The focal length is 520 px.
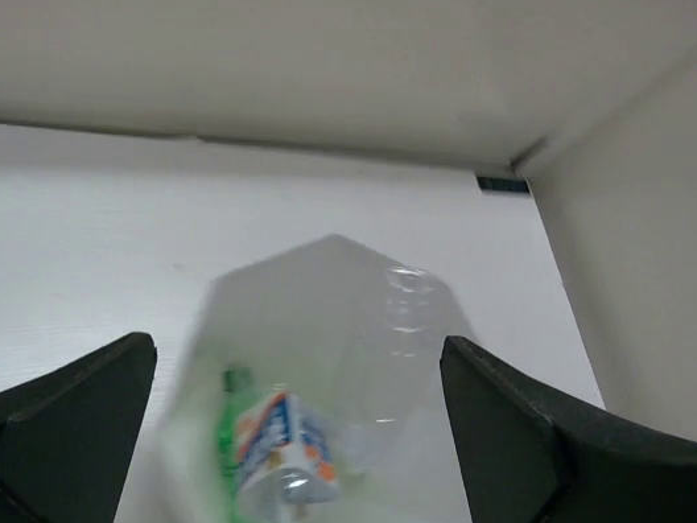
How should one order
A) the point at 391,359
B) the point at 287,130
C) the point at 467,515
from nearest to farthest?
the point at 467,515 < the point at 391,359 < the point at 287,130

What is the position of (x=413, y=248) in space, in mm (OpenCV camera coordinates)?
(88, -16, 717)

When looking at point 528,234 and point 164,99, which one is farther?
point 528,234

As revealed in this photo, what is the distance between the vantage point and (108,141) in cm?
58.3

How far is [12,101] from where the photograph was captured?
51.9cm

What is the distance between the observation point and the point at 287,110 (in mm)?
637

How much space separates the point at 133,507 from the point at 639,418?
2.322ft

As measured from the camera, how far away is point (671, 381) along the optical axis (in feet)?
2.434

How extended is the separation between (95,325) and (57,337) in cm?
3.6

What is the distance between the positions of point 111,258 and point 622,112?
0.731 m

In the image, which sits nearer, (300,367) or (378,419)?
(378,419)

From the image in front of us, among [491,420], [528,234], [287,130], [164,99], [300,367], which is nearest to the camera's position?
[491,420]

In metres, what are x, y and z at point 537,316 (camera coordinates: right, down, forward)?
(0.274, 0.081, 0.768)

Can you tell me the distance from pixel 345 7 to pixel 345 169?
0.241m

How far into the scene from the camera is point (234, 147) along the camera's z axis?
2.157 ft

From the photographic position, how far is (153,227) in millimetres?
567

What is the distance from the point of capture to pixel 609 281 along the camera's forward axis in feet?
2.697

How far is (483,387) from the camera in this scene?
0.113 m

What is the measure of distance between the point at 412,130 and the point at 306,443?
49.9 cm

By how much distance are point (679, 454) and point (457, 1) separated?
55.4cm

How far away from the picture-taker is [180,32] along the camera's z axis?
491 mm

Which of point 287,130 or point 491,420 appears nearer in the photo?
point 491,420

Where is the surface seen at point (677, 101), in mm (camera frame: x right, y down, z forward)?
(436, -212, 725)
